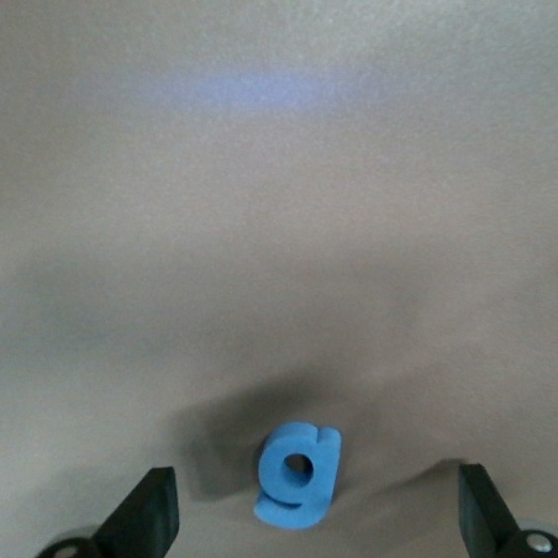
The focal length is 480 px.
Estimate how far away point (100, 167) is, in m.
0.121
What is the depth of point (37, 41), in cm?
11.1
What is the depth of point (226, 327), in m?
0.137
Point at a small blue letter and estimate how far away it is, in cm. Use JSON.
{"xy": [294, 499], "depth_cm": 14.4}
